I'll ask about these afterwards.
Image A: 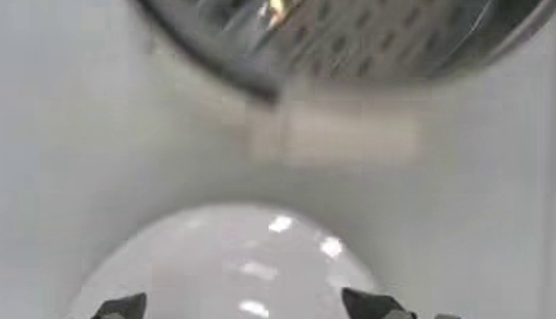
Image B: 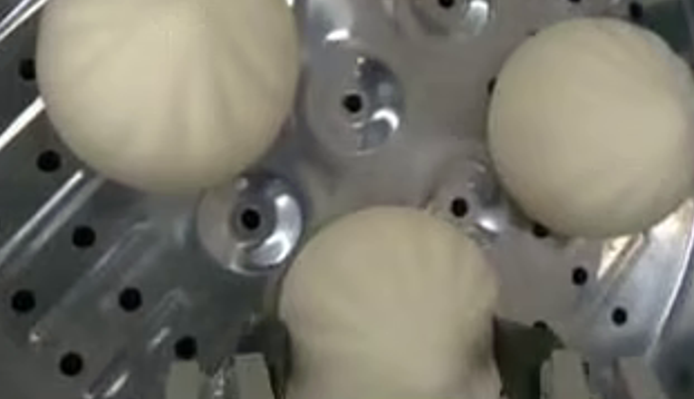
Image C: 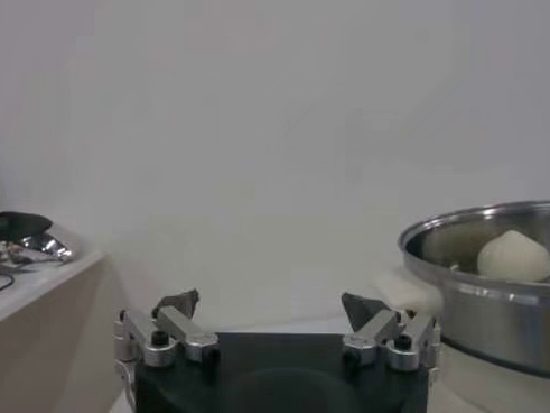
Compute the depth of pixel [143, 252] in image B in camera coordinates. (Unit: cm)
22.5
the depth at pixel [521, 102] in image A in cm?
53.3
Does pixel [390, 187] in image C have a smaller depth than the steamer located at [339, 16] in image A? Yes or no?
no
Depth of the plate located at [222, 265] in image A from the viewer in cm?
43.2
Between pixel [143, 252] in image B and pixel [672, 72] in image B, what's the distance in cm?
18.1
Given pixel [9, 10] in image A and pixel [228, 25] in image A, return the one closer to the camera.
pixel [228, 25] in image A
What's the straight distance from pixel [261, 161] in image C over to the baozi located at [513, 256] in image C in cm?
43.3
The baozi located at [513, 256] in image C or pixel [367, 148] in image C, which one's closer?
baozi located at [513, 256] in image C
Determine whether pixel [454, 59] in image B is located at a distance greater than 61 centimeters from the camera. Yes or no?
no
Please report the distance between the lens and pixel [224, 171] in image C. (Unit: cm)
71.8
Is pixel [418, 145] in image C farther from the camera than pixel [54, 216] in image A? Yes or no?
yes
